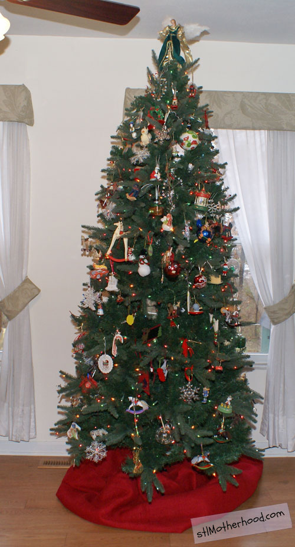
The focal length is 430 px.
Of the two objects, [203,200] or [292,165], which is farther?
[292,165]

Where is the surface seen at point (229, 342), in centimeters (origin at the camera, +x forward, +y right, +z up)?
(251, 47, -40)

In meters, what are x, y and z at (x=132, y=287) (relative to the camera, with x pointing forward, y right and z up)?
(2.35, -0.08, -0.07)

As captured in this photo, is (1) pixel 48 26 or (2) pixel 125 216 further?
(1) pixel 48 26

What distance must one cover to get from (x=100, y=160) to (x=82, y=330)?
4.00 feet

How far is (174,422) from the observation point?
2238 millimetres

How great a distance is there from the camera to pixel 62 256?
10.1ft

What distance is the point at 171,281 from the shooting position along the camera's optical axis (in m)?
2.32

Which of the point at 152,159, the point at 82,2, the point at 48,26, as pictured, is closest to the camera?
the point at 82,2

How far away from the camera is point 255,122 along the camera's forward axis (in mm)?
2961

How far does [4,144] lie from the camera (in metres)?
2.99

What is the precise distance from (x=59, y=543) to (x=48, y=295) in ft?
5.01

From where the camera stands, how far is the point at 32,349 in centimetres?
309

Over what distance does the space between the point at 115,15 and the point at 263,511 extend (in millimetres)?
2629

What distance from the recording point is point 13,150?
9.77 feet

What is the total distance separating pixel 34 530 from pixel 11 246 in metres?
1.74

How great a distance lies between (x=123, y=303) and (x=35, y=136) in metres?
1.43

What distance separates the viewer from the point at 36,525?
7.68ft

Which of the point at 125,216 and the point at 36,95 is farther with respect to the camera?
the point at 36,95

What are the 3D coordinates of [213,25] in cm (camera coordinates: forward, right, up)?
(278, 43, 160)

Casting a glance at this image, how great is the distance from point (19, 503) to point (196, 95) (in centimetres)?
254

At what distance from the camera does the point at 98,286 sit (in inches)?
98.7

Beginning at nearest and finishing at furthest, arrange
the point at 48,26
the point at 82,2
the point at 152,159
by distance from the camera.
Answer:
the point at 82,2
the point at 152,159
the point at 48,26
